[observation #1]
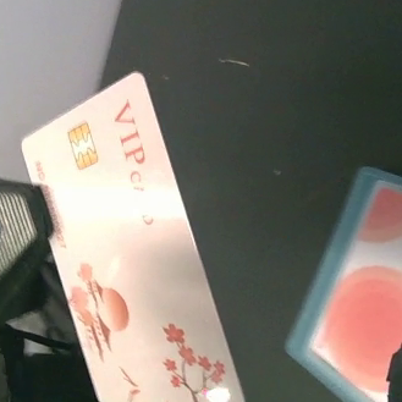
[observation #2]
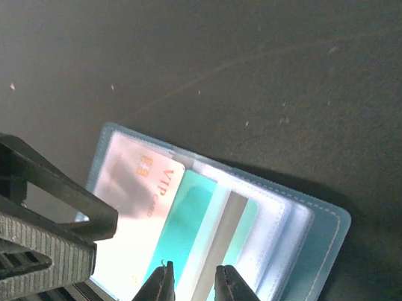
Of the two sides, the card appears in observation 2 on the left.
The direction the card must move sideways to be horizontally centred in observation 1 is right.
